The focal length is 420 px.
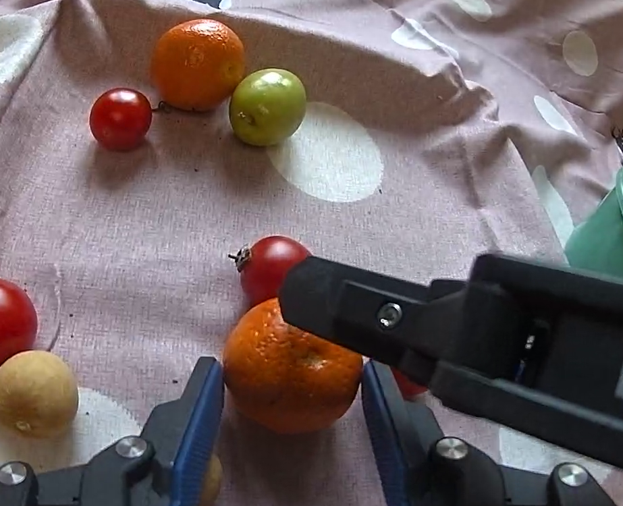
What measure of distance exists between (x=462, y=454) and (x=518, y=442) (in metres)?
0.101

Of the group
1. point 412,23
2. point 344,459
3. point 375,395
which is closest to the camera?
point 375,395

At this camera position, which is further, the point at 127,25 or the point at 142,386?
the point at 127,25

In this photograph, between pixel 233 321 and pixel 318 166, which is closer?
pixel 233 321

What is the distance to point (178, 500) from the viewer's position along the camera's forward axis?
0.065 m

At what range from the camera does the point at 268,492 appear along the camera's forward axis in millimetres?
115

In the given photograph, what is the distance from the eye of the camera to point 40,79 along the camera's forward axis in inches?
5.68

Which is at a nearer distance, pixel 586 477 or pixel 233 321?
pixel 586 477

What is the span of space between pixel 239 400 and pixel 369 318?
5.1 cm

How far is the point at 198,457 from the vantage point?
0.081 meters

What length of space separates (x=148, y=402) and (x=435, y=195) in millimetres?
177

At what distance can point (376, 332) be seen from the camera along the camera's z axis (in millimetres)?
79

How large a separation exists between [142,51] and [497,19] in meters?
0.436

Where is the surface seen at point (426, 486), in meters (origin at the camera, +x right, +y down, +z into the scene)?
(0.023, 0.045, 0.070)

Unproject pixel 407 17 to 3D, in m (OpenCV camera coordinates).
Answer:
(0.088, -0.214, 0.326)

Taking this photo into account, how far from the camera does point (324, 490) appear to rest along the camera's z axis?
4.77 inches

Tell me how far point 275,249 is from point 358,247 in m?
0.055

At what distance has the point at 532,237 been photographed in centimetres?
19.8

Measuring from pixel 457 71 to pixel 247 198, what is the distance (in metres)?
0.174

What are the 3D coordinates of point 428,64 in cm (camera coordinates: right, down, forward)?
(7.7, -12.3, 24.3)

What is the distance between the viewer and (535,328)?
0.143 feet

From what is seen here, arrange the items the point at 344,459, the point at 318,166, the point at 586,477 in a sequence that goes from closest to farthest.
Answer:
the point at 586,477 → the point at 344,459 → the point at 318,166

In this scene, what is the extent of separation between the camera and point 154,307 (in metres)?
0.134
